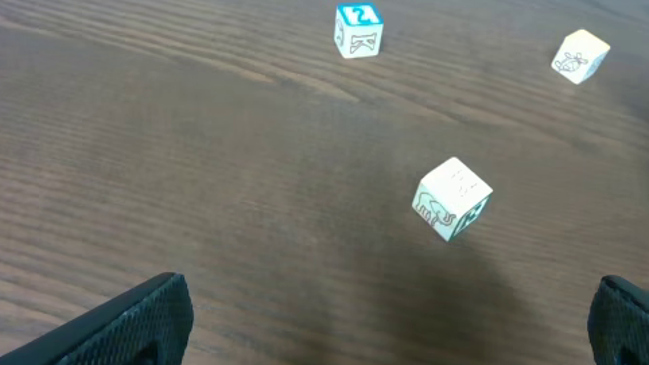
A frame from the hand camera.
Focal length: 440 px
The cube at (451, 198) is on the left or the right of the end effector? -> Hmm, right.
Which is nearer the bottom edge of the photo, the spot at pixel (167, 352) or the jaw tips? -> The spot at pixel (167, 352) is closer to the bottom edge than the jaw tips.
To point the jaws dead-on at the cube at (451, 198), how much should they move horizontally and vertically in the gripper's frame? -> Move 3.5 cm right and 5.7 cm down.
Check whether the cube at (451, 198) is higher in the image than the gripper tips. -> Yes.
